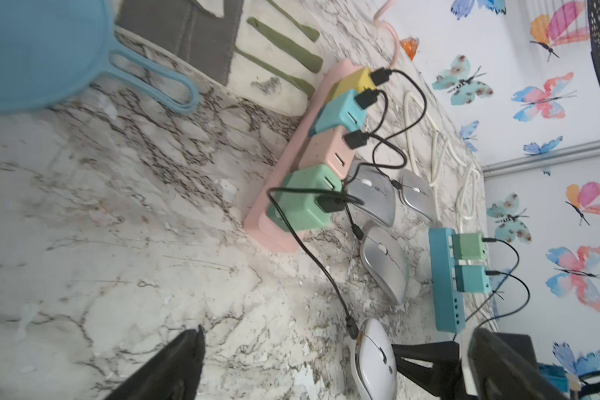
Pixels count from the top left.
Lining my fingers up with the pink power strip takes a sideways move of 4.5 cm left.
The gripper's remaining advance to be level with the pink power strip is 10.8 cm.
